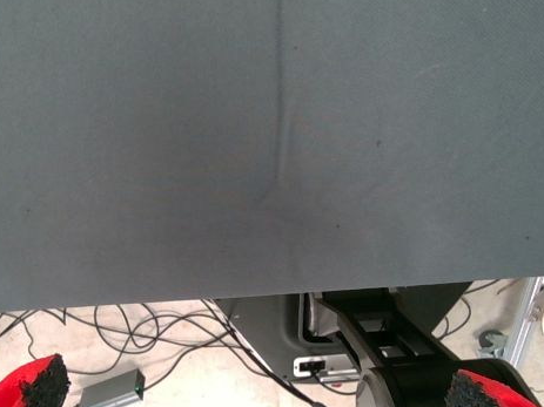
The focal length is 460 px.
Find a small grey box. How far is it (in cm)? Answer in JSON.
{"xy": [112, 395], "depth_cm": 139.8}
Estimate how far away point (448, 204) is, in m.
0.234
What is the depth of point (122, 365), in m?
1.423
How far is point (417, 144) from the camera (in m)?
0.218
